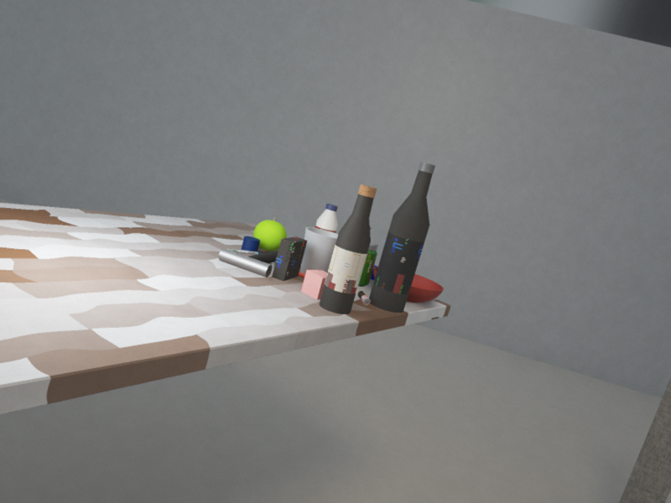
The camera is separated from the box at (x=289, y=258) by 100.4 centimetres.
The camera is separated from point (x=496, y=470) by 218.4 centimetres.
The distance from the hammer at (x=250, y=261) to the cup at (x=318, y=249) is 15.8 centimetres.
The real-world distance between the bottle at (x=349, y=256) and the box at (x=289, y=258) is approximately 17.3 centimetres.
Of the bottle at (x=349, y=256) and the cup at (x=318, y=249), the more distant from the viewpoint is the cup.
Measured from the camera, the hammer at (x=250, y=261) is 100.5 centimetres away.
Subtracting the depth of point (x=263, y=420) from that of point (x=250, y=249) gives -90.0 centimetres.
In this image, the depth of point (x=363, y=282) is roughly 114.0 centimetres.
